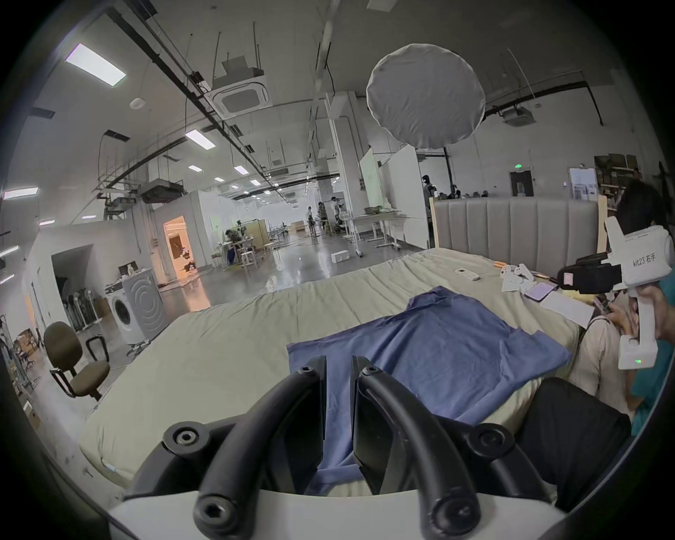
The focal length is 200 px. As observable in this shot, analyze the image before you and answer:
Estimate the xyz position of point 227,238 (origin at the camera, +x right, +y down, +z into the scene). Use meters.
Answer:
(-3.704, -1.102, 6.056)

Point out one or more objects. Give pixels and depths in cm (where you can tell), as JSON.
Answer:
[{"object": "shirt", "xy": [437, 347], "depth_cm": 46.9}, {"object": "seated person", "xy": [601, 347]}]

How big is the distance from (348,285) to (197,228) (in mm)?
6798

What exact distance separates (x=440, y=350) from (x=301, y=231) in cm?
688.2

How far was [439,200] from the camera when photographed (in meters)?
1.24

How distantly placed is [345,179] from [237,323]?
5748mm

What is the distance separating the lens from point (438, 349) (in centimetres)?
45.9

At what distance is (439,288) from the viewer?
0.72 m

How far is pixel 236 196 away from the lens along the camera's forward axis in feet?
21.93

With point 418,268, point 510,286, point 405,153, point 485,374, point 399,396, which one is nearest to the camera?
point 399,396

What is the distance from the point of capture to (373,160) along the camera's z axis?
150.89 inches

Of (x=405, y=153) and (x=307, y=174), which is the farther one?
(x=307, y=174)

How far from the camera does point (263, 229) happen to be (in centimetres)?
656.3

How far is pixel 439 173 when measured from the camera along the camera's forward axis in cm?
688.6

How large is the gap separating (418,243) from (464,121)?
2432mm

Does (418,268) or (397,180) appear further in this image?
(397,180)

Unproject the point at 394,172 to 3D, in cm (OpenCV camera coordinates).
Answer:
(108.7, -186.8, 342.6)

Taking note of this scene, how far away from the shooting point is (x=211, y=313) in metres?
1.02
